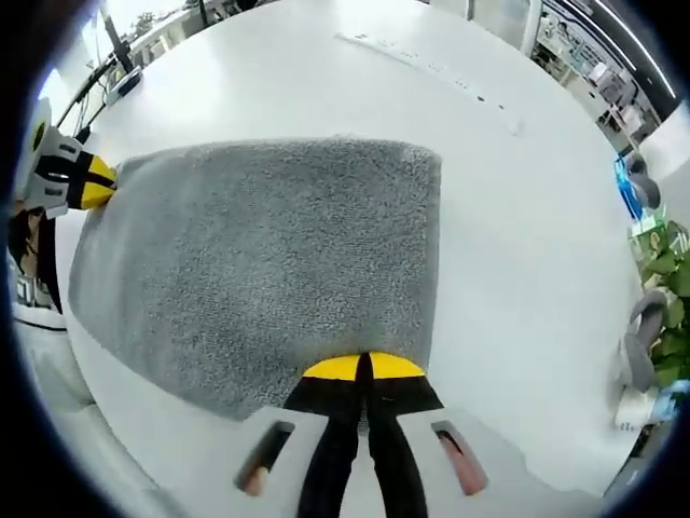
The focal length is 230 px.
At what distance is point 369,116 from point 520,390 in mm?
260

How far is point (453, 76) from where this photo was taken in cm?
21.3

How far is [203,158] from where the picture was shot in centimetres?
13.2

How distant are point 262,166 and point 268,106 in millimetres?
93

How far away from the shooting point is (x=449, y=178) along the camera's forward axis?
0.528ft

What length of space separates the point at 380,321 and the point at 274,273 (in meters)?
0.061

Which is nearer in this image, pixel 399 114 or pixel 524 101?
pixel 399 114

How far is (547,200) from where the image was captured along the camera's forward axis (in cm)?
17.1

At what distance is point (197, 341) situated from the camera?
0.349 ft

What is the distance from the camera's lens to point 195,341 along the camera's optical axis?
106mm

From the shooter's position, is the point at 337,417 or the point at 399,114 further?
the point at 399,114

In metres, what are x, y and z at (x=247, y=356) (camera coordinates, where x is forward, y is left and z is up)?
(0.107, 0.061, -0.058)

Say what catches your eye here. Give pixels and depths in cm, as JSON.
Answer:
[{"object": "worktop", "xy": [516, 215], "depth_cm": 16.0}]

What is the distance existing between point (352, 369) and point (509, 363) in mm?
123

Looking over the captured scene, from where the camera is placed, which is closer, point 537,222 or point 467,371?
point 467,371

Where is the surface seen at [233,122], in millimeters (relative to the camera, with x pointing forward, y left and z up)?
(161, 112, 118)

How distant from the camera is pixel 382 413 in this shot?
0.060m

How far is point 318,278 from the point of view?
0.116 meters
